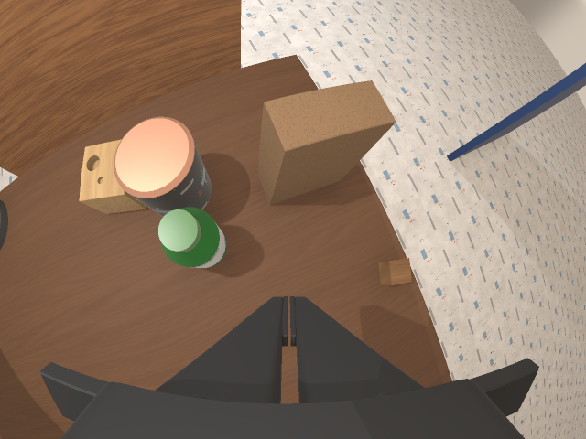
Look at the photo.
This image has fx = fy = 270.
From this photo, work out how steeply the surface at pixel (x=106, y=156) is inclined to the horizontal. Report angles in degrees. Roughly 0 degrees.
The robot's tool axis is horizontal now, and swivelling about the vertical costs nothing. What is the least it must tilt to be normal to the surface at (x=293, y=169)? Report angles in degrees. Roughly 0 degrees.
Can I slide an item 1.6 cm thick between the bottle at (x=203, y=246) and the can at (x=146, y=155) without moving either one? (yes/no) No.
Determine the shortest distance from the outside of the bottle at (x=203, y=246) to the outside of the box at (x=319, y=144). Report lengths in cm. Roughly 6.2 cm.
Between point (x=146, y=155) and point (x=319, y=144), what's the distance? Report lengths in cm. Roughly 13.6 cm.
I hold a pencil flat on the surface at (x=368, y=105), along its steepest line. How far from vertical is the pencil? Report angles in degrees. Roughly 90 degrees.
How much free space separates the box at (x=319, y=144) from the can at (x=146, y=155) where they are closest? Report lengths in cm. Roughly 5.6 cm.
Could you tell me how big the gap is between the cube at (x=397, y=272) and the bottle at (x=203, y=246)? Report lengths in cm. Roughly 18.2 cm.
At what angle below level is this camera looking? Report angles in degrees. Roughly 76 degrees.
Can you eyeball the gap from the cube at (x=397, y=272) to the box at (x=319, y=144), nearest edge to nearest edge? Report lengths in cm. Roughly 11.1 cm.
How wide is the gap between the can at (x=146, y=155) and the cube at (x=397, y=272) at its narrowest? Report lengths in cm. Roughly 21.5 cm.
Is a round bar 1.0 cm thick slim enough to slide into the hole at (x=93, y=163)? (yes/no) Yes.
